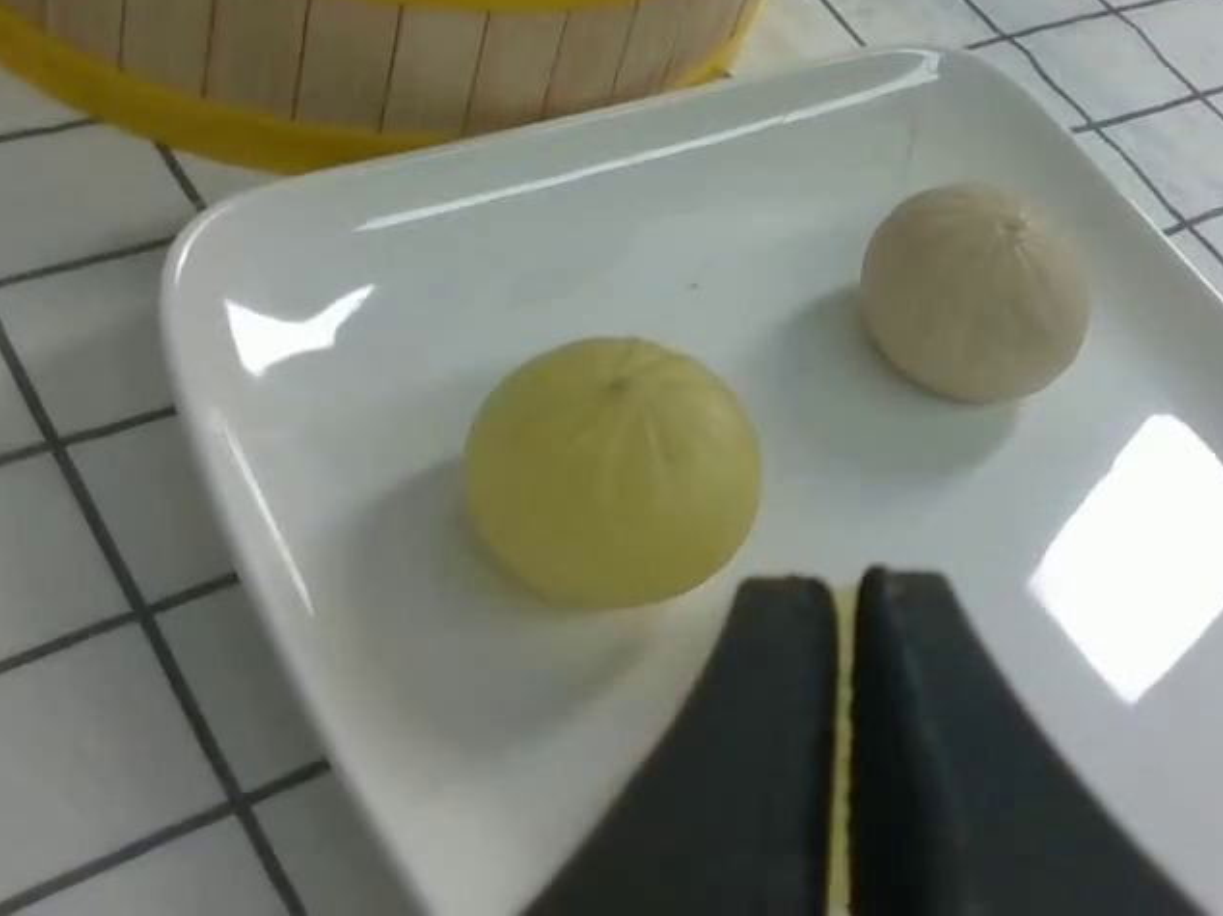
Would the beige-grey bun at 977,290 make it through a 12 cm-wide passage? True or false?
True

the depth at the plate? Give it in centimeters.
36.2

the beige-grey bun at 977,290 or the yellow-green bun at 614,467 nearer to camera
yellow-green bun

